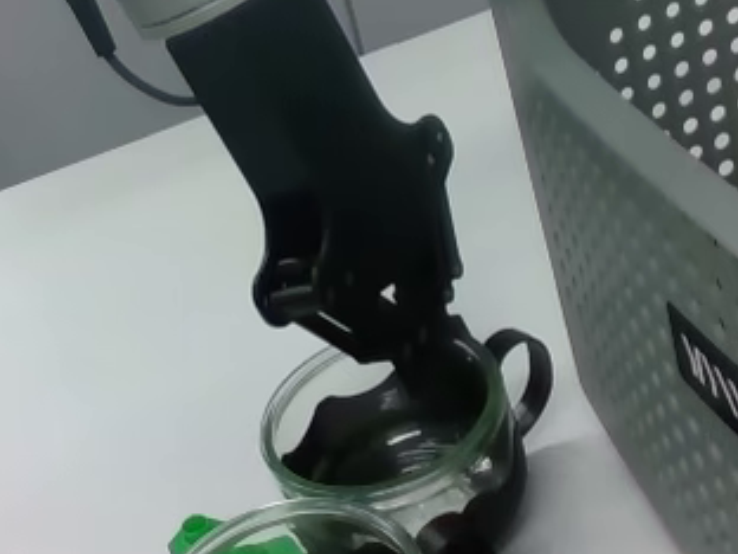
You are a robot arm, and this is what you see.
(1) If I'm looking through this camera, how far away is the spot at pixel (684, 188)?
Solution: ~0.286 metres
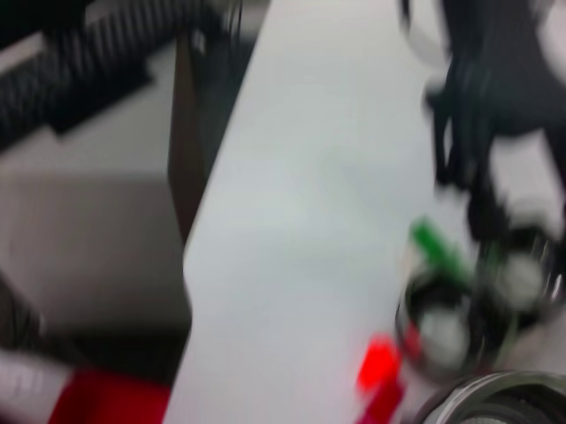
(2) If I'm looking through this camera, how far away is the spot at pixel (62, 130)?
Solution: ~0.761 metres
